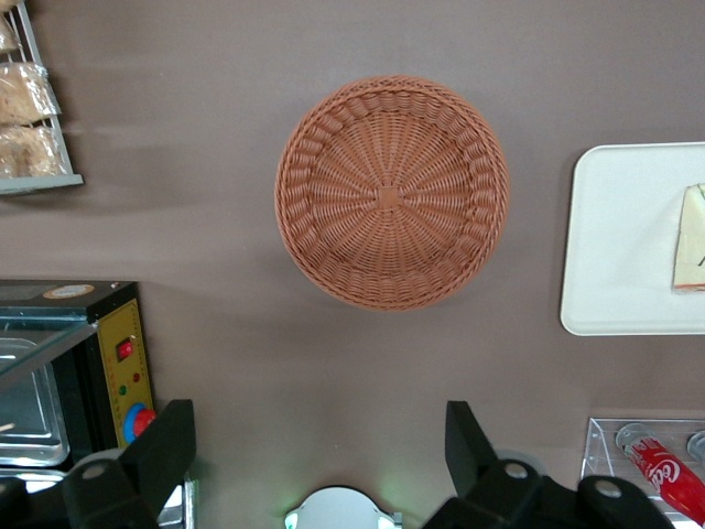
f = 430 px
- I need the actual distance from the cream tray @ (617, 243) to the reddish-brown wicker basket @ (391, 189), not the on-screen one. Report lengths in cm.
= 32.0
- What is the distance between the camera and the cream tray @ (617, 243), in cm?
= 58.5
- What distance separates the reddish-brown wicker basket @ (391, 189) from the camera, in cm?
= 57.5
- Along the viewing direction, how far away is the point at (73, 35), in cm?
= 56.1
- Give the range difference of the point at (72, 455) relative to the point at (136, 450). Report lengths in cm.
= 48.0
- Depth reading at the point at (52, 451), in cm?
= 60.7
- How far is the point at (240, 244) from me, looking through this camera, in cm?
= 62.2
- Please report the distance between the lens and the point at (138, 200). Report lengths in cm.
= 61.4
